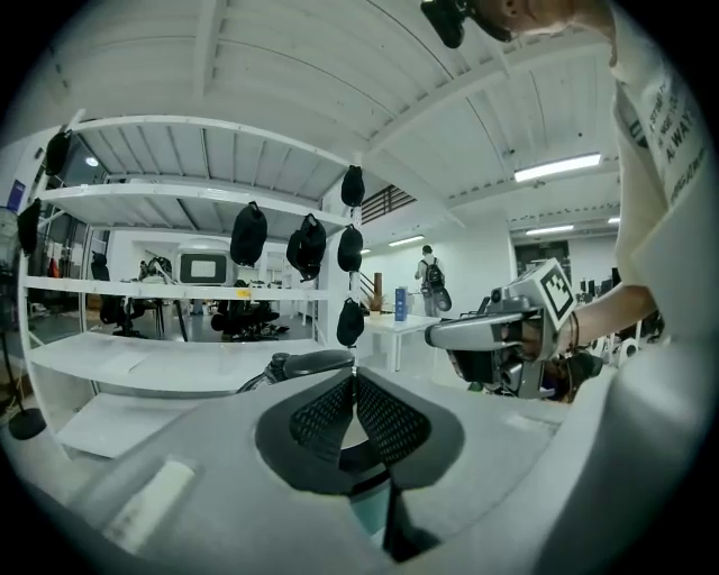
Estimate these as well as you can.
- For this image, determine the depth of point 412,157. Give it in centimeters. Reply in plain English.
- In this image, the depth of point 412,157 is roughly 201.8 cm.
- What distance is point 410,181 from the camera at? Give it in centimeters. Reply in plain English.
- The depth of point 410,181 is 234.8 cm.
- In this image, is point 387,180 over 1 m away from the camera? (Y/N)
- Y
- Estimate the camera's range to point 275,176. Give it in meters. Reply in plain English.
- The camera is separated from point 275,176 by 1.081 m.
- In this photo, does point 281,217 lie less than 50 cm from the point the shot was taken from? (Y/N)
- N
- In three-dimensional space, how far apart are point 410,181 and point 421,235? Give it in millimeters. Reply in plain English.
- From point 410,181 to point 421,235 it is 2321 mm.
